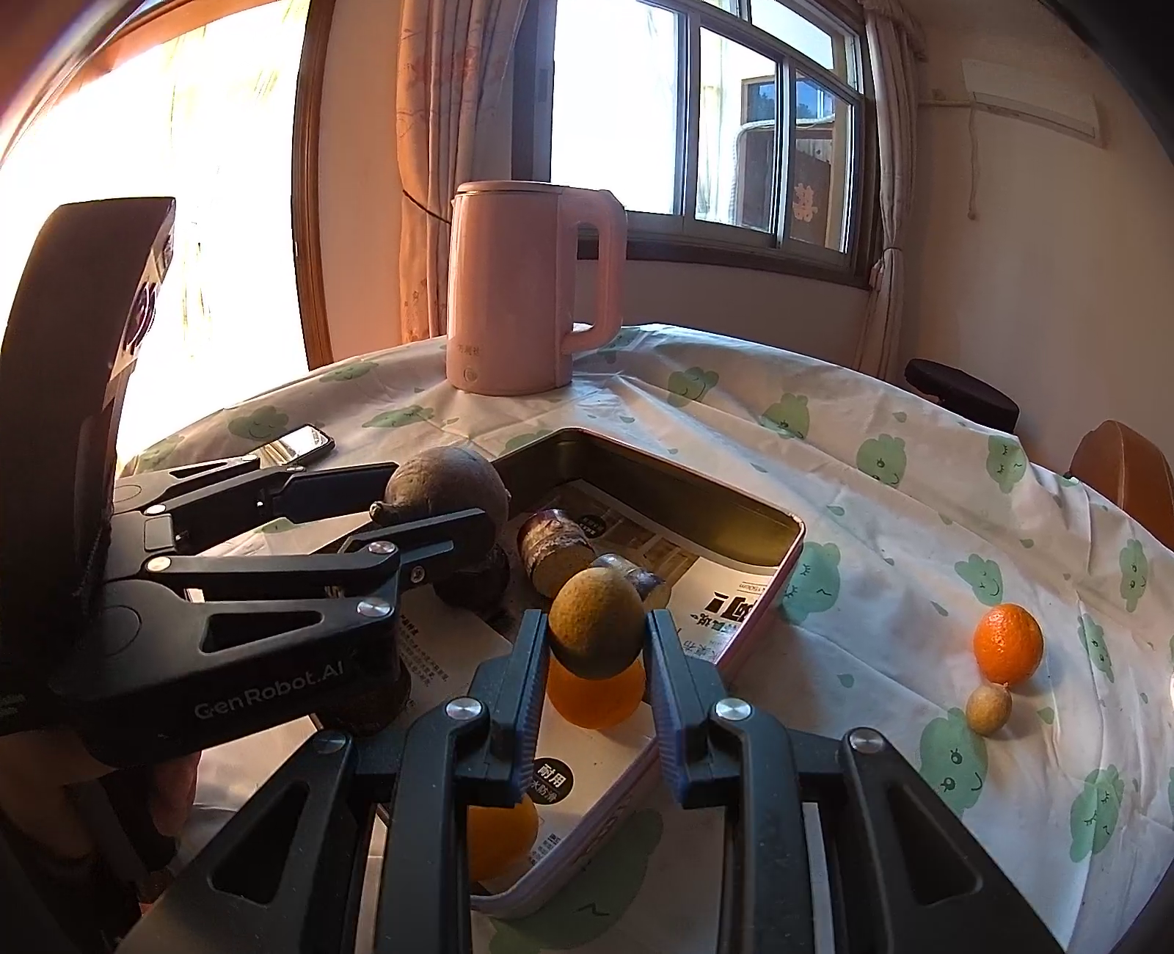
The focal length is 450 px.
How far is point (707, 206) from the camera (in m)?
1.298
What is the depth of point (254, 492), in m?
0.127
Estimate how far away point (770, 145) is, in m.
1.260
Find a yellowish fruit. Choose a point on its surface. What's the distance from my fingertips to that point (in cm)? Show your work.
Where the fingertips would meet: at (595, 629), depth ≈ 12.9 cm
Yellowish fruit: at (596, 614), depth ≈ 10.7 cm
Ahead = object depth − fingertip depth = 10.7 − 12.9 = -2.2 cm
Right of the fingertips ≈ 0.0 cm
Down from the fingertips ≈ -1.0 cm
Straight-line distance = √(ahead² + right² + down²) = √((-2.2)² + 0.0² + (-1.0)²) = 2.4 cm
